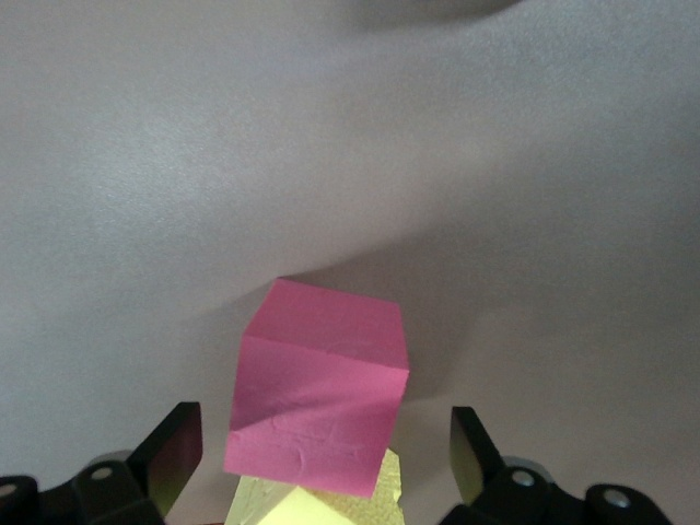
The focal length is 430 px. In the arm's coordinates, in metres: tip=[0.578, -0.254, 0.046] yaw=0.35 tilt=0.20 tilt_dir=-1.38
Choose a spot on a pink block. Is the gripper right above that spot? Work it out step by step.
Pink block: pixel (322, 377)
Spot straight below the gripper: (326, 427)
Offset right in the picture ≈ 0.000 m
Offset up in the picture ≈ 0.027 m
Picture right, in the arm's axes = (cos(yaw), sin(yaw)) = (cos(0.35), sin(0.35)) = (0.939, 0.343)
Picture up, in the arm's axes = (-sin(yaw), cos(yaw)) = (-0.343, 0.939)
Move = offset right * picture right + offset up * picture up = 0.000 * (0.939, 0.343) + 0.027 * (-0.343, 0.939) = (-0.009, 0.025) m
Target = tip + move = (0.578, -0.254) + (-0.009, 0.025) = (0.569, -0.229) m
Length of the move = sqrt((-0.009)^2 + 0.025^2) = 0.027 m
Lined up (within 0.02 m)? 0.027 >= 0.02, so no
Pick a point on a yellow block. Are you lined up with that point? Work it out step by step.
Yellow block: pixel (264, 502)
Spot straight below the gripper: (326, 427)
Offset right in the picture ≈ -0.029 m
Offset up in the picture ≈ -0.043 m
Picture right, in the arm's axes = (cos(yaw), sin(yaw)) = (cos(0.35), sin(0.35)) = (0.939, 0.343)
Picture up, in the arm's axes = (-sin(yaw), cos(yaw)) = (-0.343, 0.939)
Move = offset right * picture right + offset up * picture up = -0.029 * (0.939, 0.343) + (-0.043) * (-0.343, 0.939) = (-0.012, -0.050) m
Target = tip + move = (0.578, -0.254) + (-0.012, -0.050) = (0.566, -0.304) m
Length of the move = sqrt((-0.012)^2 + (-0.050)^2) = 0.051 m
Lined up (within 0.02 m)? 0.051 >= 0.02, so no
